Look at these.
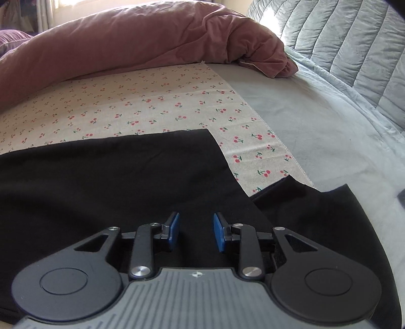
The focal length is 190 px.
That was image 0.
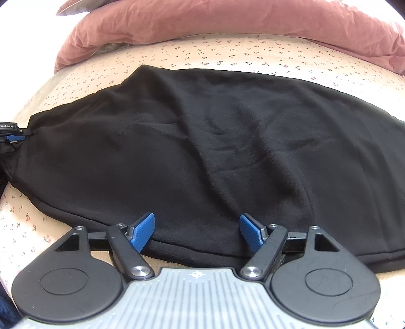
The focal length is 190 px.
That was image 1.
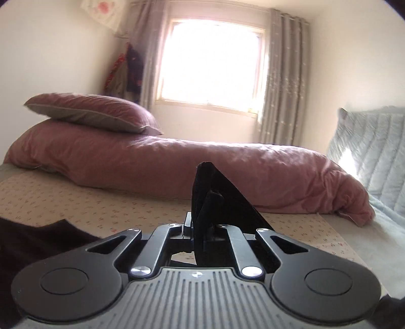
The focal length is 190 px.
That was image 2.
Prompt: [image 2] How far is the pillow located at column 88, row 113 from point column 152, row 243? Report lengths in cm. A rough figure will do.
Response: 71 cm

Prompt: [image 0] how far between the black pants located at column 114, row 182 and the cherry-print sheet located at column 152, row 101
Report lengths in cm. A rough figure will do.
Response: 20 cm

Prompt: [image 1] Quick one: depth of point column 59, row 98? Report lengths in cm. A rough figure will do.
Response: 41 cm

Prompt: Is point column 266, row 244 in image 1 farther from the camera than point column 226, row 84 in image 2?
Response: no

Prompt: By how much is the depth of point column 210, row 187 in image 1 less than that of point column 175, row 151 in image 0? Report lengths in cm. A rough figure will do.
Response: 6 cm

